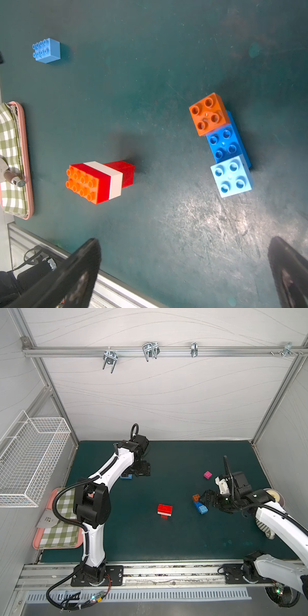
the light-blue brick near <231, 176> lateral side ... right
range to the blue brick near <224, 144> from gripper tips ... 125 mm
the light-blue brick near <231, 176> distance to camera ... 171 mm
